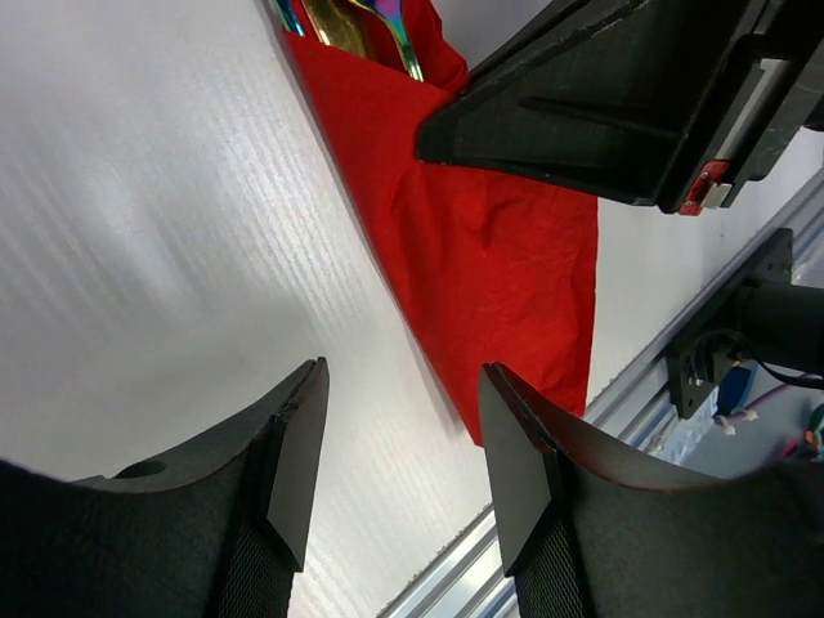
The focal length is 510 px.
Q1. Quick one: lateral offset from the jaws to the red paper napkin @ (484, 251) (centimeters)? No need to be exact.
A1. Best guess: 3 cm right.

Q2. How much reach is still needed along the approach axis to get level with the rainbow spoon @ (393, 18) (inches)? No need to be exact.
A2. 3 in forward.

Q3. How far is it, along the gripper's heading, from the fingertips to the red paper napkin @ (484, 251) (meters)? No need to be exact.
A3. Roughly 0.06 m.

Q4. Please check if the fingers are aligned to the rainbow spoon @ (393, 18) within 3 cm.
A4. no

